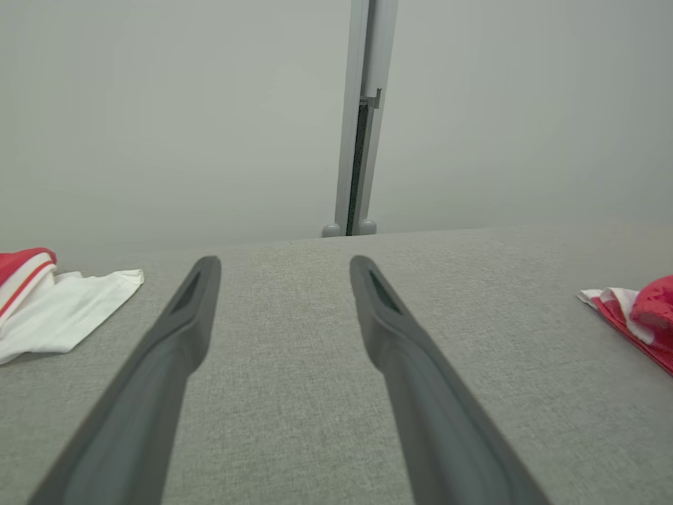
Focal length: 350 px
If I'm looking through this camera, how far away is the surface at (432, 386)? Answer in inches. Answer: roughly 2.7 in
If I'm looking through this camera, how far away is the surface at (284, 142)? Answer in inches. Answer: roughly 24.1 in
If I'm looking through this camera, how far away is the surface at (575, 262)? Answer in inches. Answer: roughly 15.0 in
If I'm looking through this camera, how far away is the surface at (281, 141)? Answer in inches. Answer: roughly 24.0 in
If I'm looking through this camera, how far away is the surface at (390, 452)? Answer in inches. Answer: roughly 7.1 in
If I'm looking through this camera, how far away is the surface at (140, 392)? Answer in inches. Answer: roughly 2.3 in
